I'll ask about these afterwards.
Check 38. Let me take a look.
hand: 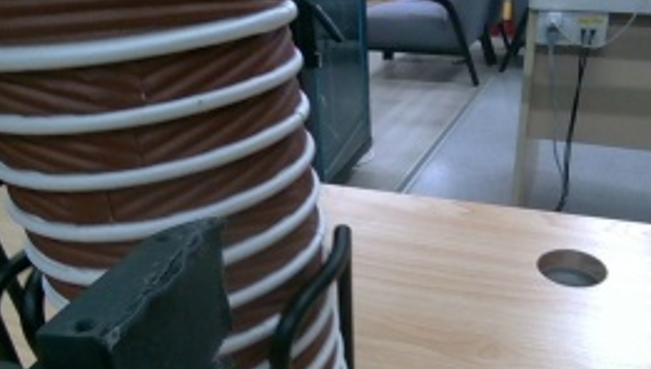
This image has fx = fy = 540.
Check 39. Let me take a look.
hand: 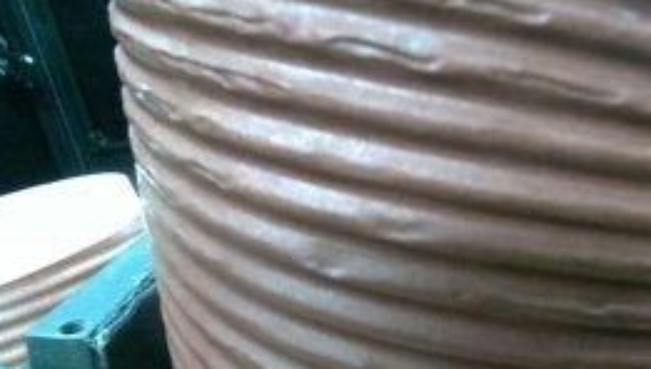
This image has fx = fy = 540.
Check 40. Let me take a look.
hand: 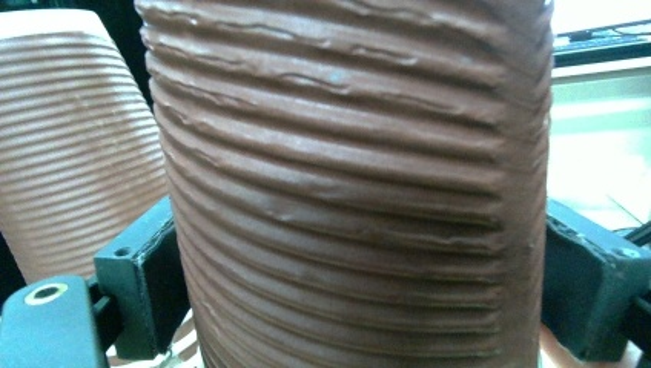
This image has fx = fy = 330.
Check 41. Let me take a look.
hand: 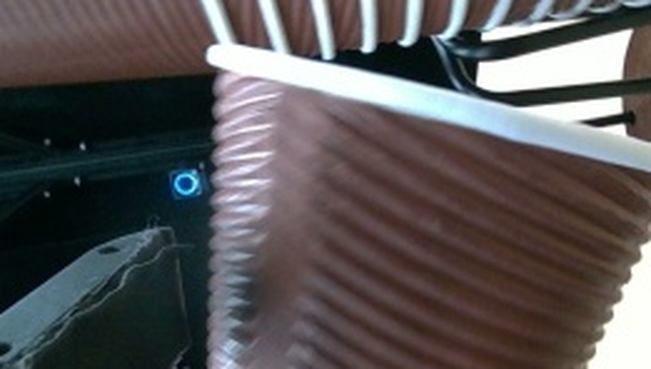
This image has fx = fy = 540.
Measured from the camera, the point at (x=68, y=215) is 1.655 meters away.
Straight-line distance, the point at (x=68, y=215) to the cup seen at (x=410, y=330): 1.754 meters.
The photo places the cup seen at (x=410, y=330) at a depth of 0.065 meters.
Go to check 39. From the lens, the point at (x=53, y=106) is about 1.335 meters away.
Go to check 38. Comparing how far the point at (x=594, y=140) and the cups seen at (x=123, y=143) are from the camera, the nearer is the cups seen at (x=123, y=143).
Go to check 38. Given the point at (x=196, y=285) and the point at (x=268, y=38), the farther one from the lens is the point at (x=268, y=38).
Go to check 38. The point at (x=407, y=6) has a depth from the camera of 3.266 meters.
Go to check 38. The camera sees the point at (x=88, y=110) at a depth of 0.126 meters.
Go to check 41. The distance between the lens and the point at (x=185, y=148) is 1.510 meters.
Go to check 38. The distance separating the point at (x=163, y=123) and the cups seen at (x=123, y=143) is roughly 0.010 meters.
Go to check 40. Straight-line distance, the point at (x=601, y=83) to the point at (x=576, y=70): 0.124 meters.
